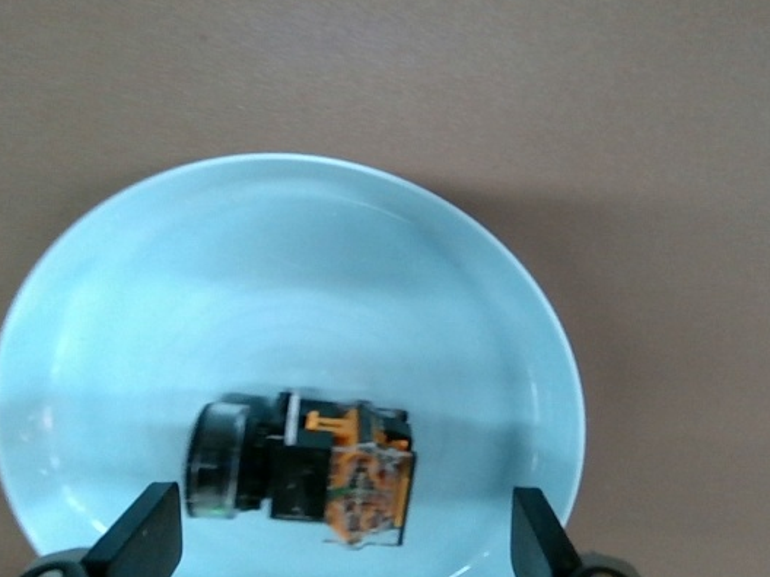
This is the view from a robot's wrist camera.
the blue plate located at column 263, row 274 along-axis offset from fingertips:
2 centimetres.
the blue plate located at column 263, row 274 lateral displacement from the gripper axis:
Left 3 centimetres.
